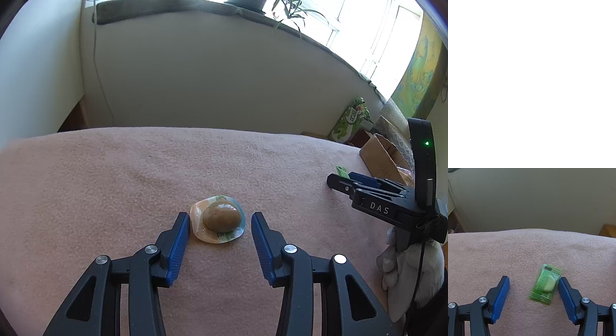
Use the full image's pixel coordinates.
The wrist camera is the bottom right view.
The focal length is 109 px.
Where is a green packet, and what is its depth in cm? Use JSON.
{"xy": [544, 283], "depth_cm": 11.8}
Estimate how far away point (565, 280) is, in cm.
10.8
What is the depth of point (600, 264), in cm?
13.3
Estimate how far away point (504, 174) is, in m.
0.39
